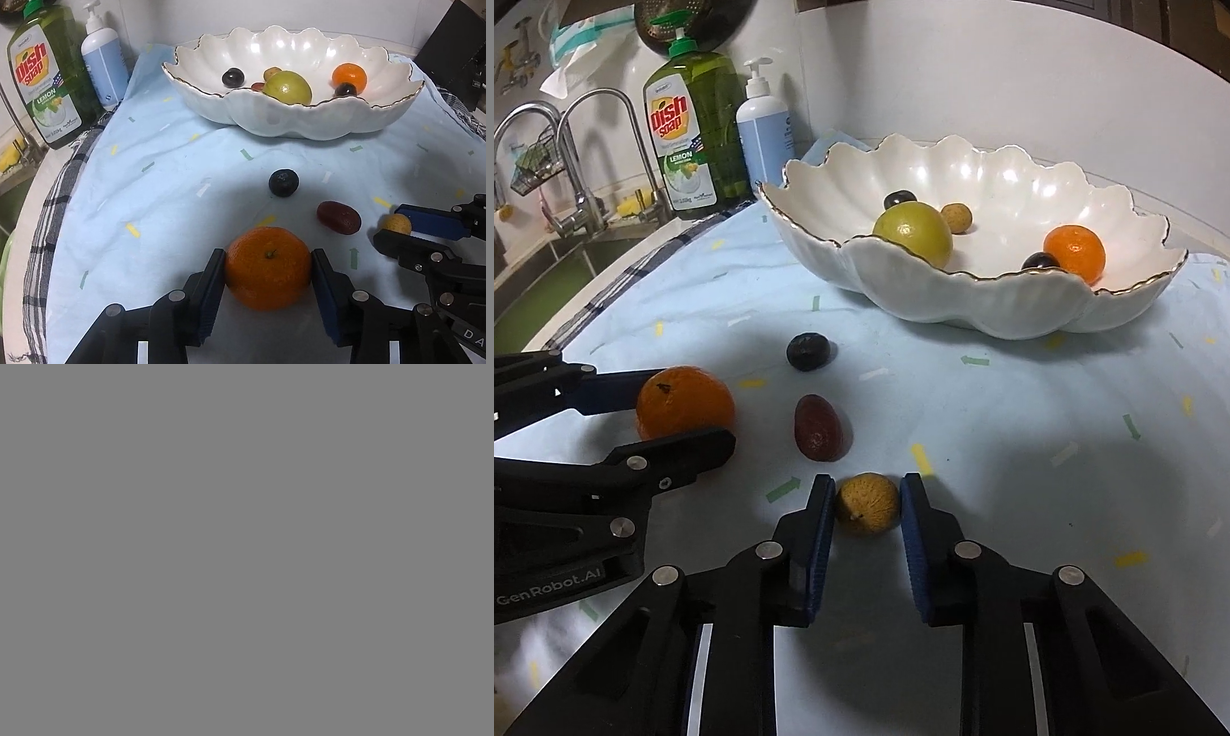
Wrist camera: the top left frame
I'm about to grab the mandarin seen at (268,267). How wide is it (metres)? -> 0.042
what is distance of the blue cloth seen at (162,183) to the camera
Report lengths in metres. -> 0.168
